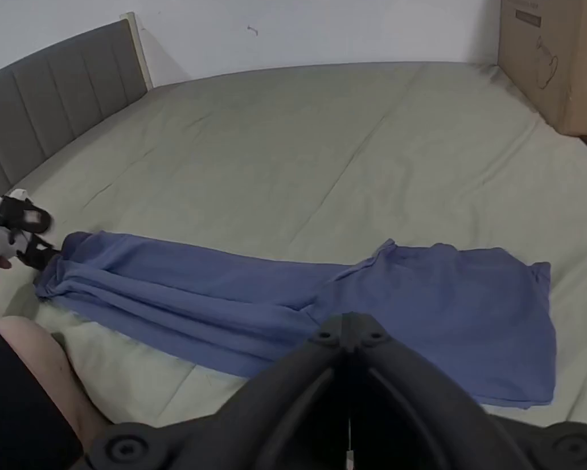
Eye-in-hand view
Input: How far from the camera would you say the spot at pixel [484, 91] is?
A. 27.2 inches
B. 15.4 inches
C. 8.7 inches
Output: A
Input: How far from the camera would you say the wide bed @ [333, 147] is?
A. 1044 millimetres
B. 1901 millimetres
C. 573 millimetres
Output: C
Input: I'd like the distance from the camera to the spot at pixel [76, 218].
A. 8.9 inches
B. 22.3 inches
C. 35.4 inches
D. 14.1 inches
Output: B
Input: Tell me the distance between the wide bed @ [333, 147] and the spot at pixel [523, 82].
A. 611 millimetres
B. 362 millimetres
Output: A
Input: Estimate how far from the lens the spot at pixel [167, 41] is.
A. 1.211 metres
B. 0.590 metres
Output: A
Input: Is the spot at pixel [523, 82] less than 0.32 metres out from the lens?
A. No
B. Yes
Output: A
